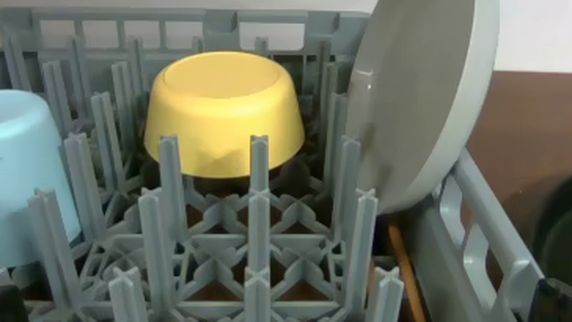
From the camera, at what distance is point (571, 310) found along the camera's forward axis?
0.085 metres

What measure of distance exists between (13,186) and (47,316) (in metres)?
0.073

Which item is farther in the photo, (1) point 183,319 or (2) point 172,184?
(2) point 172,184

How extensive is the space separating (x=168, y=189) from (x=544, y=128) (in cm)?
38.5

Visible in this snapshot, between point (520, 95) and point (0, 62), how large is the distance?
0.536m

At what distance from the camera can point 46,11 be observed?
17.82 inches

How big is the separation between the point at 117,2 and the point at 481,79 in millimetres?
475

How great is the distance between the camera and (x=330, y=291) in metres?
0.304

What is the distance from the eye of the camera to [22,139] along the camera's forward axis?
26.2 cm

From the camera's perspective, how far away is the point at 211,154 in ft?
1.082

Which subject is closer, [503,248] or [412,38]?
[503,248]

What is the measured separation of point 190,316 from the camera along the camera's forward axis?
0.942ft

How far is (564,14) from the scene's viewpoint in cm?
58.3

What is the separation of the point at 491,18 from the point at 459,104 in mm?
43

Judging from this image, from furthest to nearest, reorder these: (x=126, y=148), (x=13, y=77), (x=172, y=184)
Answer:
(x=13, y=77) > (x=126, y=148) > (x=172, y=184)

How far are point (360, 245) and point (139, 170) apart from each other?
0.704 feet

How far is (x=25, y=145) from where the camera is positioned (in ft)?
0.870

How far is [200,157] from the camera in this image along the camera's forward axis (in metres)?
0.332

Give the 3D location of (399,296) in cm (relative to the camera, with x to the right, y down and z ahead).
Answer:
(4.6, 5.4, 20.9)

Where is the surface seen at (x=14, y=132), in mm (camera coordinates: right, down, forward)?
(-139, -15, 260)

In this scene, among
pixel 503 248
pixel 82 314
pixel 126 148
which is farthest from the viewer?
pixel 126 148

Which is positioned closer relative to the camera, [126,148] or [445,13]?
[445,13]

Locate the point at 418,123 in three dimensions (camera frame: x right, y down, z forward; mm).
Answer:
(84, -24, 323)
